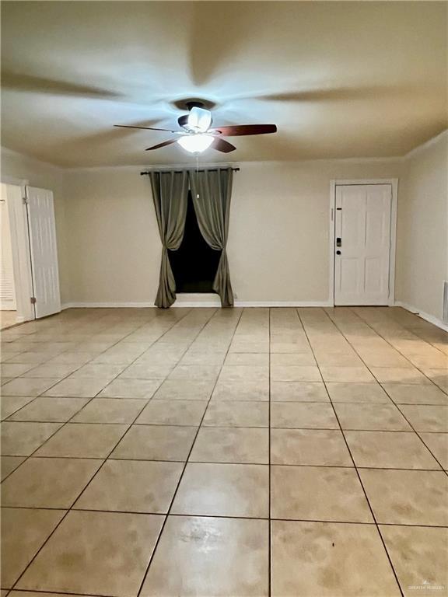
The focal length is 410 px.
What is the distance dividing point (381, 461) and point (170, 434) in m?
1.20

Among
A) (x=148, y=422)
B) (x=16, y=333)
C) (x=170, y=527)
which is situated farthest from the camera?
(x=16, y=333)

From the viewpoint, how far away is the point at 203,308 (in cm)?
687

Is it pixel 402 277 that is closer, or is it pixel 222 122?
pixel 222 122

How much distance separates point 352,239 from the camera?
6.66m

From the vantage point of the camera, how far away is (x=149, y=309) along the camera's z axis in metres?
6.88

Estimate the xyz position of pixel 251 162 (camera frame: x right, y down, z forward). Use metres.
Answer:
(0.44, -2.18, 6.57)

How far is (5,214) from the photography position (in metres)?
6.75

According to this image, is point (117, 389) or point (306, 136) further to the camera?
point (306, 136)

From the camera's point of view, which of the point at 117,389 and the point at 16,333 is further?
the point at 16,333

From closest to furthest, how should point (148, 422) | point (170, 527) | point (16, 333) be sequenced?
point (170, 527)
point (148, 422)
point (16, 333)

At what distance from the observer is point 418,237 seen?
589 cm

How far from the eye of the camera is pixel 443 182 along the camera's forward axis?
4.95 metres

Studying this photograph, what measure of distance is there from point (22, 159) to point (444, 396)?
5857mm

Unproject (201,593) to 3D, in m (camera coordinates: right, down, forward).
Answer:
(-0.08, 1.01, 1.41)

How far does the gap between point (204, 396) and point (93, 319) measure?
3.62m

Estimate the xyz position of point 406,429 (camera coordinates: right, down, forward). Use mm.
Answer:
(1105, 794, 2498)

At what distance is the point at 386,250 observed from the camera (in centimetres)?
666

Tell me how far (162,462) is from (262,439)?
60cm

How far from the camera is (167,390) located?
10.6ft

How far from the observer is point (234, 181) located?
6680mm

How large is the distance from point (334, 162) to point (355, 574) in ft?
19.9

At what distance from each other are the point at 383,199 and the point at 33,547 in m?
6.45
